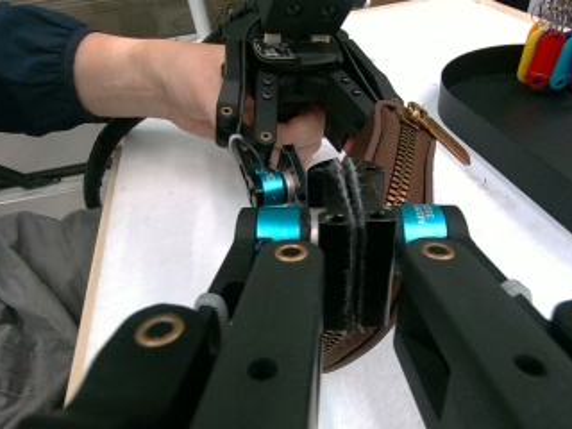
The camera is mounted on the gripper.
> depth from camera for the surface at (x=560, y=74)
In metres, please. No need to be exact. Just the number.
0.32
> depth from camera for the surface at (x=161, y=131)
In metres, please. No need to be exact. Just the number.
0.38
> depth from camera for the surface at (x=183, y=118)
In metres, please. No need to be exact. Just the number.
0.29
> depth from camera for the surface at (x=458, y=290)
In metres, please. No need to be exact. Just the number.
0.06
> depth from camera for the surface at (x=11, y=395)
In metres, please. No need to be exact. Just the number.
0.29
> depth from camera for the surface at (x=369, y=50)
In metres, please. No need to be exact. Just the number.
0.47
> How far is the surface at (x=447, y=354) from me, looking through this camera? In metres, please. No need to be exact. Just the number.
0.06
